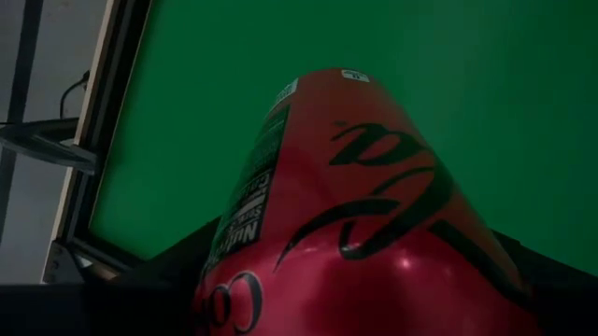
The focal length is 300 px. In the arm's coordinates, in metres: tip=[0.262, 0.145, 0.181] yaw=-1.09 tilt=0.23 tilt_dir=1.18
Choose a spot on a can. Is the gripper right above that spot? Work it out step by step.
Can: at (354, 206)
Going straight down, the gripper lands at: (329, 223)
Offset right in the picture ≈ 0.008 m
Offset up in the picture ≈ 0.020 m
Picture right, in the arm's axes = (cos(yaw), sin(yaw)) = (cos(-1.09), sin(-1.09)) = (0.462, -0.887)
Picture up, in the arm's axes = (-sin(yaw), cos(yaw)) = (0.887, 0.462)
Move = offset right · picture right + offset up · picture up = 0.008 · (0.462, -0.887) + 0.020 · (0.887, 0.462) = (0.021, 0.002) m
Goal = tip + move = (0.262, 0.145) + (0.021, 0.002) = (0.283, 0.147) m
Distance to move = √(0.021² + 0.002²) = 0.021 m
Lined up (within 0.02 m)? 0.021 ≥ 0.02, so no
